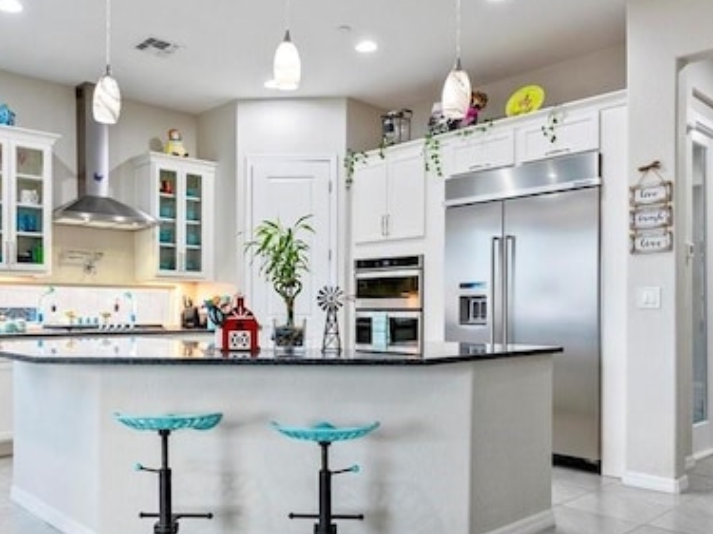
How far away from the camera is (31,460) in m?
3.33

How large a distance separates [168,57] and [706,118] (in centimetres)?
392

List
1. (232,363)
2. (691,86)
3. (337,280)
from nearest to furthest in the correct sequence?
(232,363) < (691,86) < (337,280)

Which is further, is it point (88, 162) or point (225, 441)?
point (88, 162)

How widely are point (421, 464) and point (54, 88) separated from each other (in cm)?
465

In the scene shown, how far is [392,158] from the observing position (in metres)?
5.86

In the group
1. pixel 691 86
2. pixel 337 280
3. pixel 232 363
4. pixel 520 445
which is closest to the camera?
pixel 232 363

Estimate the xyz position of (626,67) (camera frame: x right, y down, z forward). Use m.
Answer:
(1.80, -1.33, 4.96)

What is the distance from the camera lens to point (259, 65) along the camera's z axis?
17.7ft

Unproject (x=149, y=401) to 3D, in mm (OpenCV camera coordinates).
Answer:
(-907, 588, 2786)

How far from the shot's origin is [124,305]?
5970 millimetres

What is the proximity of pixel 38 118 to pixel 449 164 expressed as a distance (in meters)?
3.42

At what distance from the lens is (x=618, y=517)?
3.53 m

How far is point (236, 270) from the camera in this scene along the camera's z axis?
20.3 feet

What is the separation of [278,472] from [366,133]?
4.23m

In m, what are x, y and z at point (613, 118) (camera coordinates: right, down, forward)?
(1.61, -0.92, 4.61)

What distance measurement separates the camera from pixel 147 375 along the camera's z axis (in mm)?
2795

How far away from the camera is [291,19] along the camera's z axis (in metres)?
4.63

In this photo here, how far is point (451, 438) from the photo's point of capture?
288cm

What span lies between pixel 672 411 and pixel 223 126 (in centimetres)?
442

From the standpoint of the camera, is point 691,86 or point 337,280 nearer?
point 691,86

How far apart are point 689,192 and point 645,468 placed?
1.77 metres

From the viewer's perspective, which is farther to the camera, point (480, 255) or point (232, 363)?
point (480, 255)
